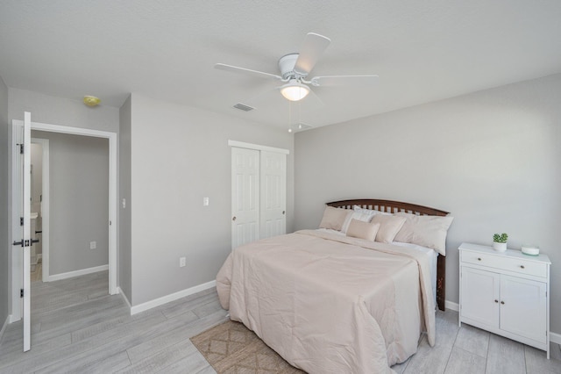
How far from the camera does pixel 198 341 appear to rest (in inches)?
89.1

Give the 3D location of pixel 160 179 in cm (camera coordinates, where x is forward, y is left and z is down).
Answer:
(297, 148, -9)

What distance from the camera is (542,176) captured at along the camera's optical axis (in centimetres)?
237

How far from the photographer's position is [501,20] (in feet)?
5.02

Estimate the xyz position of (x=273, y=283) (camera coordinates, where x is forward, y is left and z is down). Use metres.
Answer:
(2.11, 0.06, 0.85)

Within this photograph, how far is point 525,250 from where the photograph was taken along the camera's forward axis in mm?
2297

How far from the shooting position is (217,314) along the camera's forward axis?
8.98 feet

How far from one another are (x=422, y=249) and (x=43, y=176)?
5.30 meters

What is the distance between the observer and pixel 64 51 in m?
1.89

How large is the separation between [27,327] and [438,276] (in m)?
4.23

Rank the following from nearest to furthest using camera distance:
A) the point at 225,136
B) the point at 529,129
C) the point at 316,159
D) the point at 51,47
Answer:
the point at 51,47 → the point at 529,129 → the point at 225,136 → the point at 316,159

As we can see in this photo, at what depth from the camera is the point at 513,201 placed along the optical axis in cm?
252

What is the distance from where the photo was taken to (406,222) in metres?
2.99

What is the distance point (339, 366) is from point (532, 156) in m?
2.75

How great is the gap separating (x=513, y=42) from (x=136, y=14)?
2.63 metres

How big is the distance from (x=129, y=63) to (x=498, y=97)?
3.72 metres

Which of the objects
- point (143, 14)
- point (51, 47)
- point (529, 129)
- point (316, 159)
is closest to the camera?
point (143, 14)

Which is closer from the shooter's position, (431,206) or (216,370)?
(216,370)

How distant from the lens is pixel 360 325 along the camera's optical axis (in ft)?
5.01

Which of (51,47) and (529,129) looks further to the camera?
(529,129)

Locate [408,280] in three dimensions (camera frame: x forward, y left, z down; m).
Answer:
(2.04, -1.10, 0.80)

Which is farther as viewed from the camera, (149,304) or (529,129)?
(149,304)

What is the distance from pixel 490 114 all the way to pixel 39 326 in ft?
17.5
